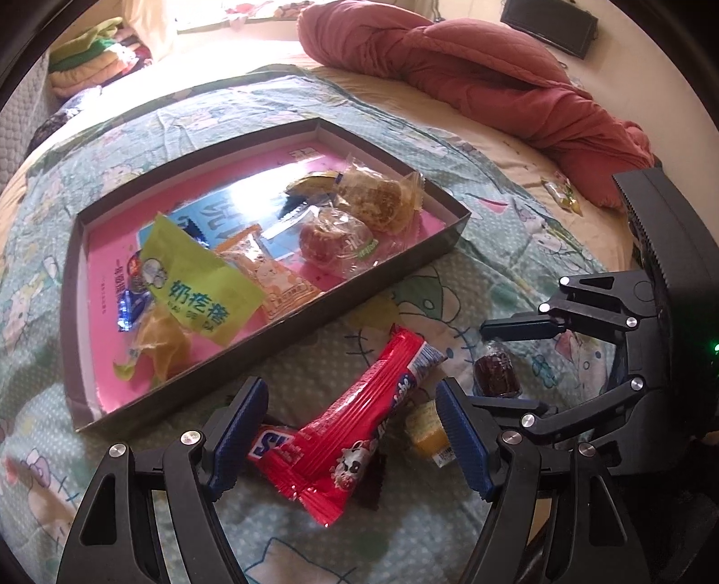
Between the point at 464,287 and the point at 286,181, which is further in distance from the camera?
the point at 286,181

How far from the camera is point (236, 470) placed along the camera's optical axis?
0.071 meters

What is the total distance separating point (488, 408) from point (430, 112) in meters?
0.558

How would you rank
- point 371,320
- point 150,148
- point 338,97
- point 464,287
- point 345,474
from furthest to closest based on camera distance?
point 338,97
point 150,148
point 464,287
point 371,320
point 345,474

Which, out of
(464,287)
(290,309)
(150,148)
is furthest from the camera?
(150,148)

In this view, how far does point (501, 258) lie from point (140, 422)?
0.938ft

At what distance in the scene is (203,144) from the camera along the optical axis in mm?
286

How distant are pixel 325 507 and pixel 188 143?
412mm

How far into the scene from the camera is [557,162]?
1.607ft

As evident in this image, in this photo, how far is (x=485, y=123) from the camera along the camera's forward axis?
20.68 inches

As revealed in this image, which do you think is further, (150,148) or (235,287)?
(150,148)

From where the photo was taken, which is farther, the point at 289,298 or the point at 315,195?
the point at 315,195

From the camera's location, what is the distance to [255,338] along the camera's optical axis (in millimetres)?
122

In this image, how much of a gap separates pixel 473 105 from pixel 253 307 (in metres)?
0.671

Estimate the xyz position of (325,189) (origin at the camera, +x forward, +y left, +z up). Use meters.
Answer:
(0.212, 0.027, 0.082)

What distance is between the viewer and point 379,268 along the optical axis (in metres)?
0.159

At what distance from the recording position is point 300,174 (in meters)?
0.256

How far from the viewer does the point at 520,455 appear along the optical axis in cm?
6.1

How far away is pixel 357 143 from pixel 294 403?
25.5 cm

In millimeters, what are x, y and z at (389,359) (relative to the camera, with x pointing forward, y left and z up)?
(133, -15, -33)

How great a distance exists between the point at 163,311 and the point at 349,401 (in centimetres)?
10.5

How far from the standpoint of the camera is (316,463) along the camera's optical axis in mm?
95

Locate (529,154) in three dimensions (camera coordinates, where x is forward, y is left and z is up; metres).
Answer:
(0.460, -0.358, 0.297)
